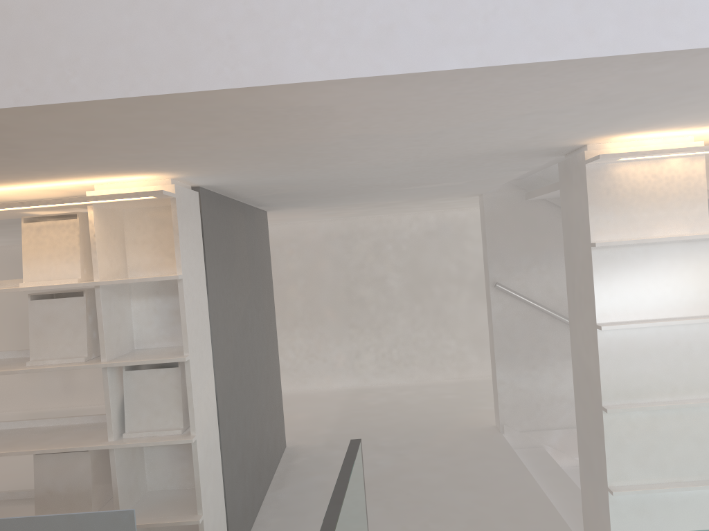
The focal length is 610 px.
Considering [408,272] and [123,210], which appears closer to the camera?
[123,210]

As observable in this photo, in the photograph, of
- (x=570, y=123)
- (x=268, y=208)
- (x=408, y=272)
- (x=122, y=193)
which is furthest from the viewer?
(x=408, y=272)

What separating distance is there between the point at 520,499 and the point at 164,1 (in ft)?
10.4

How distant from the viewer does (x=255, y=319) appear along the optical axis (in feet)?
12.9

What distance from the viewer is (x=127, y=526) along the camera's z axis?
52.9 inches

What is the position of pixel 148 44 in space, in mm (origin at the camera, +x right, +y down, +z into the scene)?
(-423, -455, 1262)

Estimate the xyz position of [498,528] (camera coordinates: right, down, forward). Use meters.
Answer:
(0.73, 1.34, 3.13)

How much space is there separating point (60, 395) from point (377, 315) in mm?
3585

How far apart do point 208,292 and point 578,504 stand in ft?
8.16

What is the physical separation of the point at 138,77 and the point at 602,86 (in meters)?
1.07

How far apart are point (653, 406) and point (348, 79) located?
1894 millimetres

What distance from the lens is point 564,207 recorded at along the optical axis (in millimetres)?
2735

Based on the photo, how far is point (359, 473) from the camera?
1.31m

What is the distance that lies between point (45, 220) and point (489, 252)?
306 cm

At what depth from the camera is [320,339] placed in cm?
665

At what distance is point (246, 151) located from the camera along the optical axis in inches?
79.5

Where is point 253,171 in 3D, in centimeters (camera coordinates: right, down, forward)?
(-41, -38, 248)

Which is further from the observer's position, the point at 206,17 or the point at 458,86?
the point at 458,86

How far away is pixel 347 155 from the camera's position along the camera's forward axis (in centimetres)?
227

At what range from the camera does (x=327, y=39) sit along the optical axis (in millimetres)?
1254

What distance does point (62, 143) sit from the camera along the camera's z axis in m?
1.66

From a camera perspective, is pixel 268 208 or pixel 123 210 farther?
pixel 268 208

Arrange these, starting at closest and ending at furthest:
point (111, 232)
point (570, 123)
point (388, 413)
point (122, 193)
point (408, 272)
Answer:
point (570, 123) → point (122, 193) → point (111, 232) → point (388, 413) → point (408, 272)
